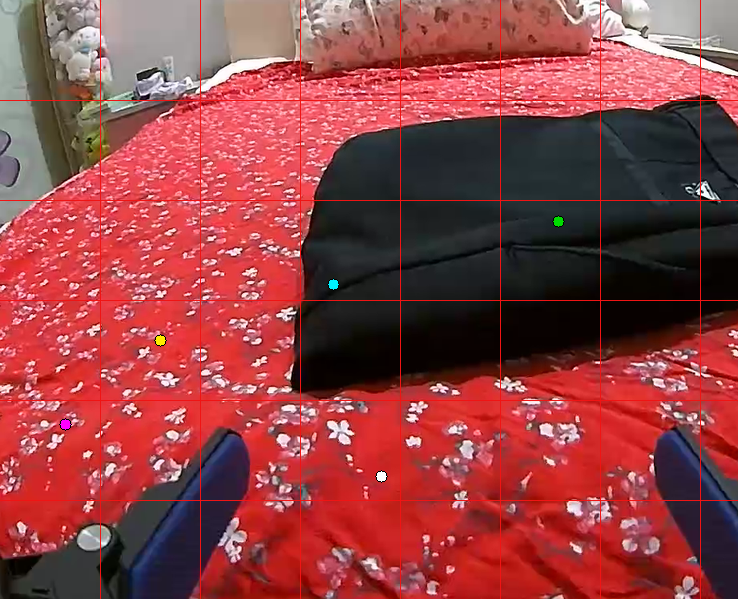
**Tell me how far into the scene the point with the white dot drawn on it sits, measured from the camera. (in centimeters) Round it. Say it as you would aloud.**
fourteen centimetres

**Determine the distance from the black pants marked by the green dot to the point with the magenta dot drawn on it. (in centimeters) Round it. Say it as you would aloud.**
twenty-four centimetres

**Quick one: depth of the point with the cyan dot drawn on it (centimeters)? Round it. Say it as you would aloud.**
twenty-one centimetres

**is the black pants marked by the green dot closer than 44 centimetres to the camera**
yes

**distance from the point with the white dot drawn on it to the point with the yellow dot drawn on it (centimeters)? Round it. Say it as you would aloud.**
seventeen centimetres

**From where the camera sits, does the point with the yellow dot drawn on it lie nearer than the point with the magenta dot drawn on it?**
no

